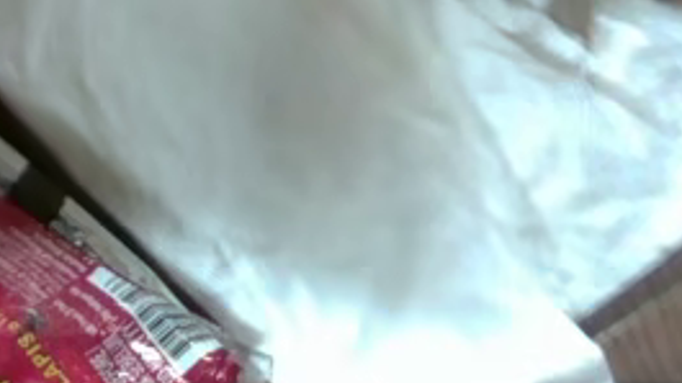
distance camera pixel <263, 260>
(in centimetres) 16.4
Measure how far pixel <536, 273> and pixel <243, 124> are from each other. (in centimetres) 6.2
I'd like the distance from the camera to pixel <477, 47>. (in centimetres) 15.6
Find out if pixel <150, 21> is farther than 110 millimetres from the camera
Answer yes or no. yes
